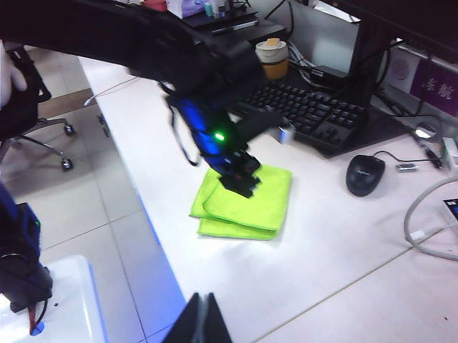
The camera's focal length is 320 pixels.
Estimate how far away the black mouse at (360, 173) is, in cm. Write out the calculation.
Actual size ~ 5.9 cm
Opposite edges: (348, 167), (378, 183)
Size in the image = sqrt((378 - 348)**2 + (183 - 167)**2) = 34 px
Depth = focal length * actual size / size in the image = 320 * 5.9 / 34 = 55.5 cm
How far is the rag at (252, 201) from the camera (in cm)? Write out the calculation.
Actual size ~ 17.2 cm
Opposite edges: (195, 197), (288, 204)
Size in the image = sqrt((288 - 195)**2 + (204 - 197)**2) = 93 px
Depth = focal length * actual size / size in the image = 320 * 17.2 / 93 = 59.2 cm
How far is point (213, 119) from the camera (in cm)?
40.0
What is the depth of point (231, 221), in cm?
55.7
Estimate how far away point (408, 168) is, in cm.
63.7
